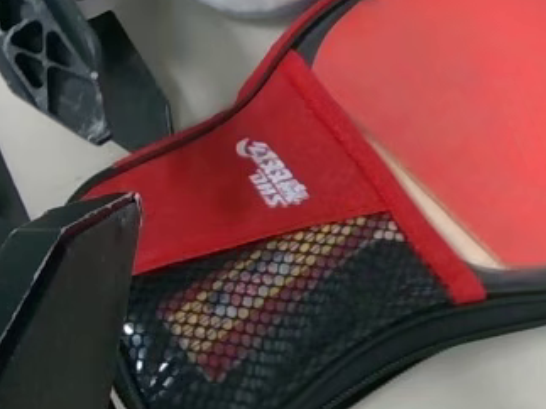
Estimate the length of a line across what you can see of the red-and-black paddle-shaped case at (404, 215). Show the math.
Actual size ≈ 15.0 cm
Opposite edges: (314, 5), (459, 342)
Size in pixels = √((459 - 314)² + (342 - 5)²) = 367 px
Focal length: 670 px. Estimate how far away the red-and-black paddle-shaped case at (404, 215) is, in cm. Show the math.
Depth = focal length · actual size / size in pixels = 670 · 15.0 / 367 = 27.4 cm
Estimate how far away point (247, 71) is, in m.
0.298
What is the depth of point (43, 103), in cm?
20.7
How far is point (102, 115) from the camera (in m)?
0.202
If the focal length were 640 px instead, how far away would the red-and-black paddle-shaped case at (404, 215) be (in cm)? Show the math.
Depth = focal length · actual size / size in pixels = 640 · 15.0 / 367 = 26.2 cm
